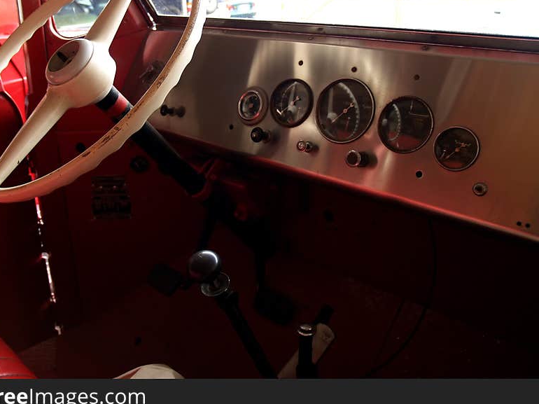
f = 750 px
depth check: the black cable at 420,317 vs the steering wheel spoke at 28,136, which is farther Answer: I think the black cable.
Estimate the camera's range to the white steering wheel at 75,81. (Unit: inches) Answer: It's about 41.6 in away.
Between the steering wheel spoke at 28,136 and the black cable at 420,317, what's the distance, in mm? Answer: approx 854 mm
